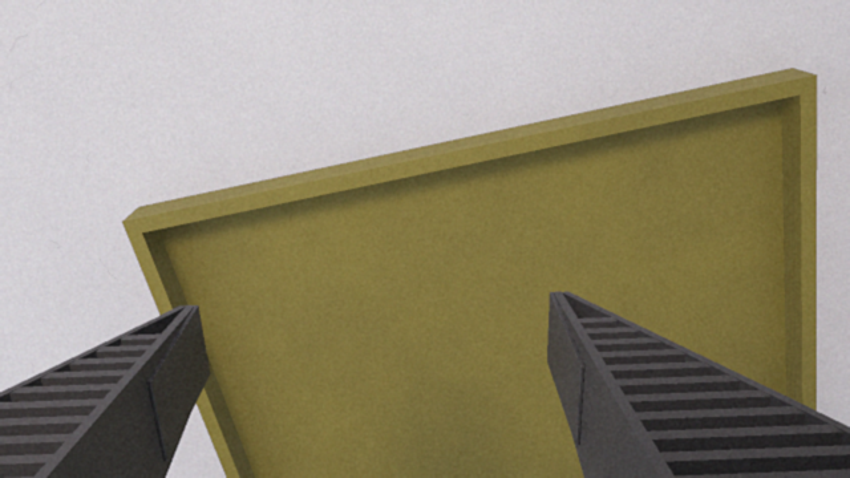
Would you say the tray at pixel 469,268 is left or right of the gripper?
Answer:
Right
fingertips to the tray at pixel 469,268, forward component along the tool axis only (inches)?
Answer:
5 inches
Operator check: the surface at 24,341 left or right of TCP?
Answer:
Left
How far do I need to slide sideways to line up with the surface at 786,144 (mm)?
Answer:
Right 147 millimeters
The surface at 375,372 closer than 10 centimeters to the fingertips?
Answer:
No
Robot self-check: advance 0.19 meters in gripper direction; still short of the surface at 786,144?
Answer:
No
